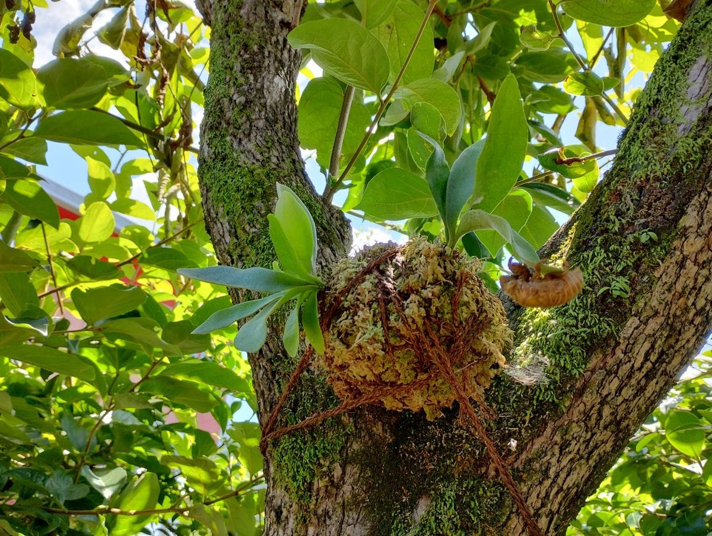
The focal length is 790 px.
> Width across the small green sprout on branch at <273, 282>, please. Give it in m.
approximately 0.128 m
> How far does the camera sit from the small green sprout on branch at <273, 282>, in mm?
approximately 643 mm
